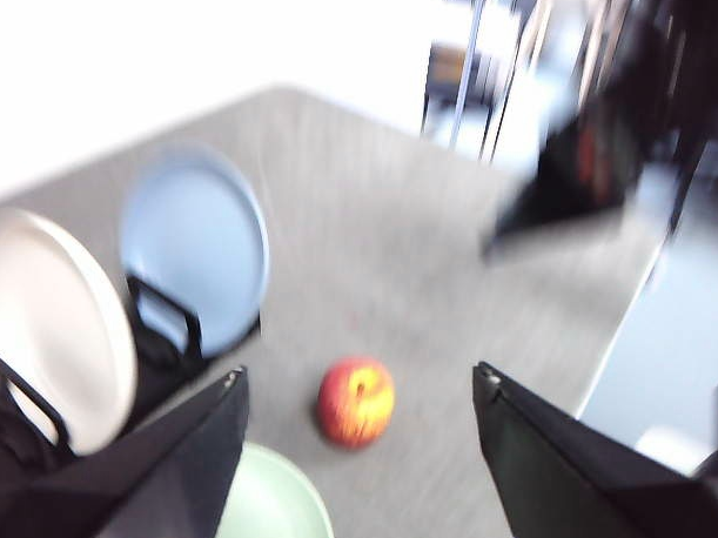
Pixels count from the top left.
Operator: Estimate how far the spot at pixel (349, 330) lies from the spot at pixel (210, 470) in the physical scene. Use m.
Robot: 0.513 meters
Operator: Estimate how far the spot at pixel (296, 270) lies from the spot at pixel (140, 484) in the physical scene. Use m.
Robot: 0.608 meters
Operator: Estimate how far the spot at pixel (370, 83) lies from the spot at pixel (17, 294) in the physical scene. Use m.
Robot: 1.093 meters
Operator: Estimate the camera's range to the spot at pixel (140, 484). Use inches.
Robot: 3.2 inches
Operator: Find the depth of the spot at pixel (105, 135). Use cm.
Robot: 84.9 centimeters
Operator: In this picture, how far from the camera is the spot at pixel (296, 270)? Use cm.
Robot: 68.6 centimeters
